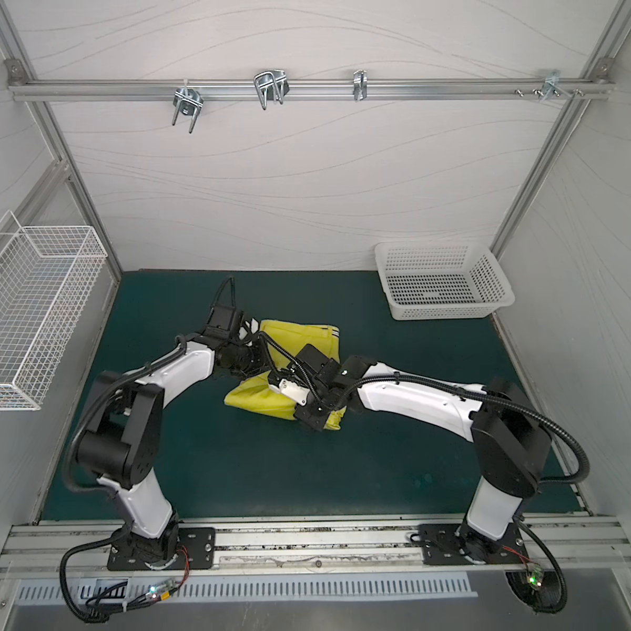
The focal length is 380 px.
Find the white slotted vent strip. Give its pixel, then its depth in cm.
(275, 590), 71.6 cm
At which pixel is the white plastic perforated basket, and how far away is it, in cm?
(455, 280), 122.0 cm
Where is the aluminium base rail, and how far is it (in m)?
(245, 545), 0.765 m
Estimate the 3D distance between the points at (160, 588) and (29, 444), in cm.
41.4
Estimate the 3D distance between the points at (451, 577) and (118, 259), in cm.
118.0
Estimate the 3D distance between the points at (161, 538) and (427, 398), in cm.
49.8
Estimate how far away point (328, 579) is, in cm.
72.4
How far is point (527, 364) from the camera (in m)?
1.071
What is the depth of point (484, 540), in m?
0.653
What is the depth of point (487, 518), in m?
0.607
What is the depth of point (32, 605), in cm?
69.9
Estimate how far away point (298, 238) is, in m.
1.165
